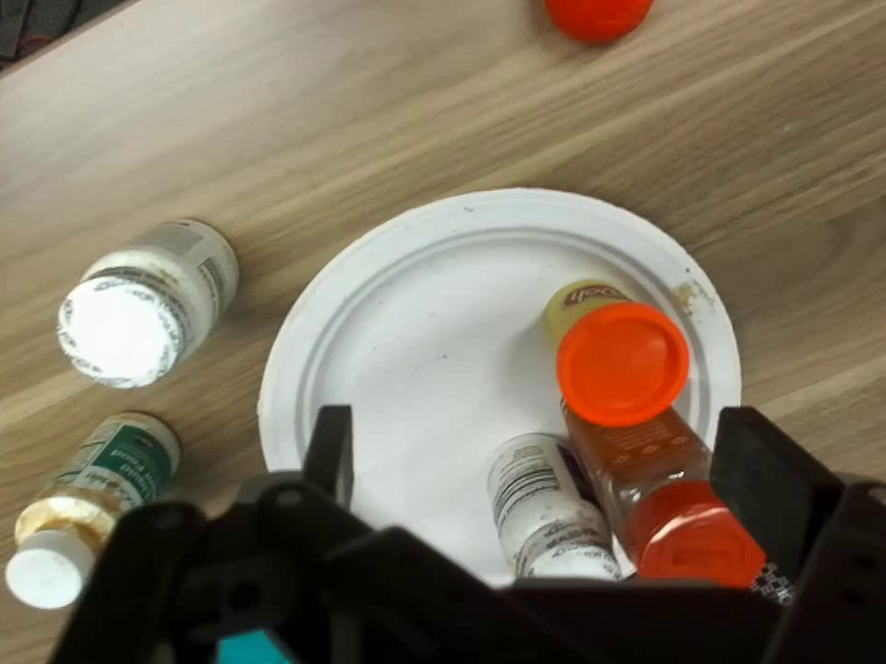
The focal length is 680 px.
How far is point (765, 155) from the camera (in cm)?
28.8
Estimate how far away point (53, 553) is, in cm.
23.7
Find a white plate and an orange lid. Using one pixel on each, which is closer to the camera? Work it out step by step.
White plate: pixel (411, 342), depth ≈ 31.1 cm
Orange lid: pixel (624, 349), depth ≈ 25.9 cm
Compare the depths: 25.9 < 31.1
Closer to the camera: orange lid
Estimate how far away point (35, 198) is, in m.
0.29
